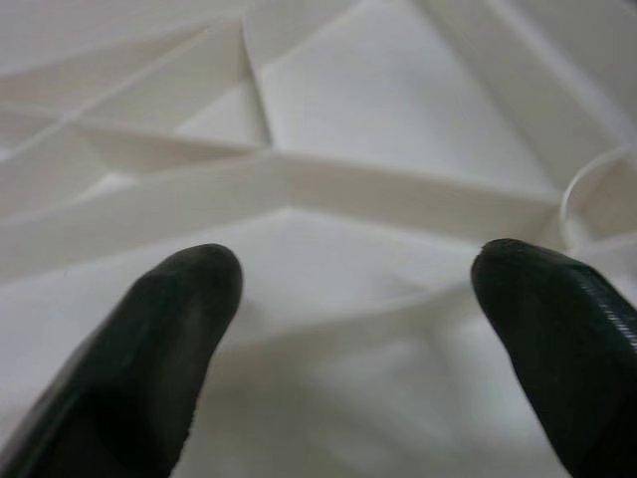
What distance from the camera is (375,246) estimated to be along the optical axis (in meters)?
0.145

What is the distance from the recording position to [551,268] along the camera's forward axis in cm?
7.2

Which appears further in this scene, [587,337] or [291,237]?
[291,237]

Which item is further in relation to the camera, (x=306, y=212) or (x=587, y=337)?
(x=306, y=212)

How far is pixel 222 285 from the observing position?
8.4cm

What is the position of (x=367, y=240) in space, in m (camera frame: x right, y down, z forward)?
(0.017, 0.001, 0.148)

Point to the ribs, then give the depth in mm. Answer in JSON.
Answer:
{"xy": [300, 188], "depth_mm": 148}

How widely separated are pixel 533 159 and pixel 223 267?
0.131m

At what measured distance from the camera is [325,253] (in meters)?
0.147

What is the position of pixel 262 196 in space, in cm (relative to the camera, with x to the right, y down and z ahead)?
(-2.2, -1.5, 14.7)

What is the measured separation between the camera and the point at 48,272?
0.483 ft

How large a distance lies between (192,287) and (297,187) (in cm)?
8.1

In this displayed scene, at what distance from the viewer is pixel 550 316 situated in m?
0.069

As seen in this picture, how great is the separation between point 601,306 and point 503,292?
24 mm

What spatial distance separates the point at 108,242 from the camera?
14.6 cm

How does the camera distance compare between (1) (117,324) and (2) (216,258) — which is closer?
(1) (117,324)

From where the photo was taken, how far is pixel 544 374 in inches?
2.86

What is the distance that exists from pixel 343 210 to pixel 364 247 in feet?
0.052
